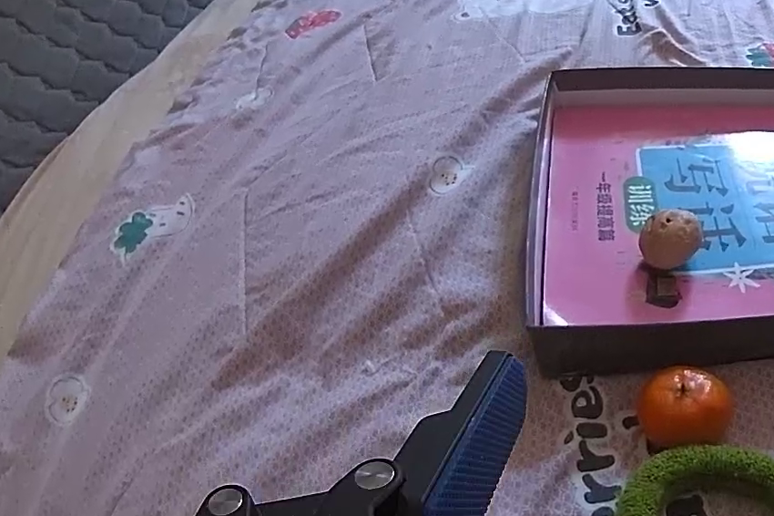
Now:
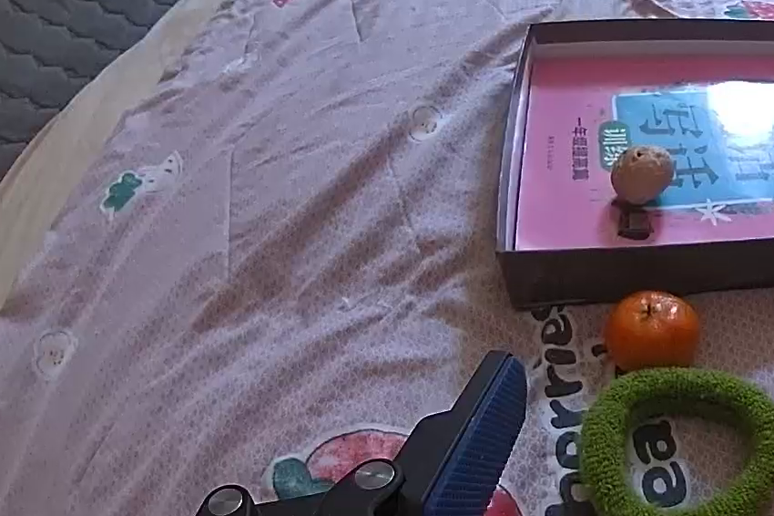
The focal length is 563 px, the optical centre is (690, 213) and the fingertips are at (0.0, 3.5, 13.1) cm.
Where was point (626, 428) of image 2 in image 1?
[660, 506]
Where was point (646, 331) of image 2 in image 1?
[680, 410]
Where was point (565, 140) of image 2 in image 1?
[589, 198]
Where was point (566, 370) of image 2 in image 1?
[598, 444]
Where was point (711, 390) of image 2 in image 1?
[744, 469]
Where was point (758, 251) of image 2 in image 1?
out of view
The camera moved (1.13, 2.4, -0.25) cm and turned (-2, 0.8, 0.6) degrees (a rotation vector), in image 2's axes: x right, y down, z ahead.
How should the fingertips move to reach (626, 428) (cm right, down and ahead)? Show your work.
Same point in image 1: (660, 506)
Lens distortion: too large to triangulate
Depth ~ 19.7 cm
Right of the camera ~ -2.4 cm
Down from the camera ~ 8.0 cm
From the fingertips = (right, down, depth) - fingertips = (-2.4, 8.0, 19.7) - (0.0, 3.5, 13.1) = (-2.4, 4.5, 6.6) cm
Between the fingers? no
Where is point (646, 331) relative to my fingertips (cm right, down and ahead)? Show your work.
Same point in image 1: (680, 410)
Lens distortion: too large to triangulate
Depth ~ 22.0 cm
Right of the camera = (x - centre x) * depth / focal length = (646 - 690) * 22.0 / 563 = -1.7 cm
Down from the camera = (y - centre y) * depth / focal length = (331 - 213) * 22.0 / 563 = 4.6 cm
From the fingertips = (right, down, depth) - fingertips = (-1.7, 4.6, 22.0) - (0.0, 3.5, 13.1) = (-1.7, 1.1, 8.9) cm
Between the fingers? no
